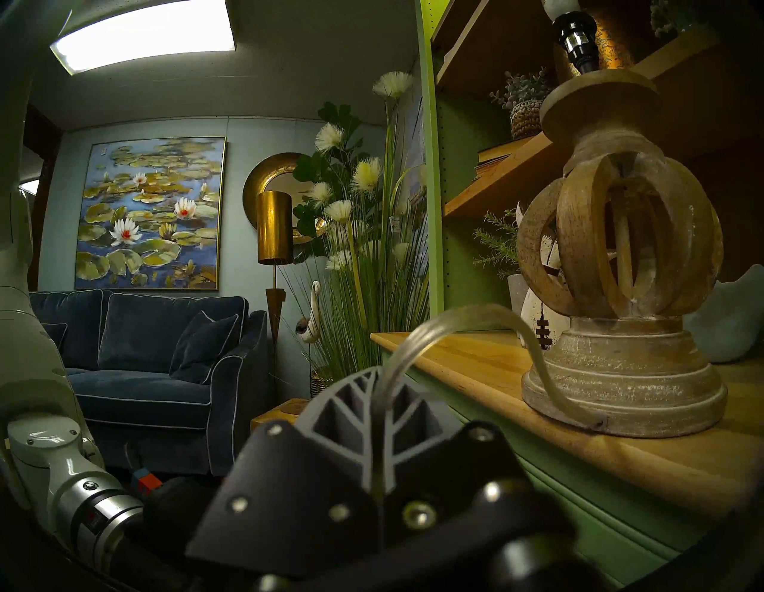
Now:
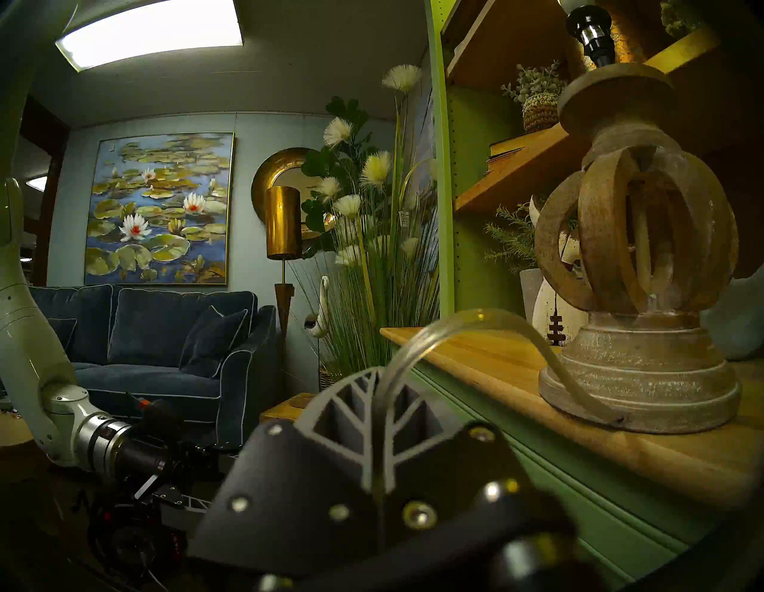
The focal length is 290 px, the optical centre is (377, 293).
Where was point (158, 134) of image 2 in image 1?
[150, 138]
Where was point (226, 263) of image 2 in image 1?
[217, 268]
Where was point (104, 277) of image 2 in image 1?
[94, 281]
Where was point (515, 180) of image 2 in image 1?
[502, 186]
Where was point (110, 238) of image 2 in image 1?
[101, 243]
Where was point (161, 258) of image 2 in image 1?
[151, 263]
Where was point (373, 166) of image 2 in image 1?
[363, 172]
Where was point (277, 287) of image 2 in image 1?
[268, 292]
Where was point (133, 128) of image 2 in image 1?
[125, 131]
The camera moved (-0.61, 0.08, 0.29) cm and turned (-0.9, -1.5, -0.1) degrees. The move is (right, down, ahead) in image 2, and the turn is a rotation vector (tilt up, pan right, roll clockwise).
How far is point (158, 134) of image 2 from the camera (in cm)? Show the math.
Match in image 1: (150, 138)
Lens distortion: too large to triangulate
Depth ≈ 197.8 cm
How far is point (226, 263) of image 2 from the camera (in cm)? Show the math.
Match in image 1: (217, 268)
Lens distortion: small
Without the rotation = (217, 268) rotated by (0.9, 1.5, 0.1) degrees = (227, 264)
Disparity in x = 227 - 226 = 1 px, too small to triangulate
Depth ≈ 210.0 cm
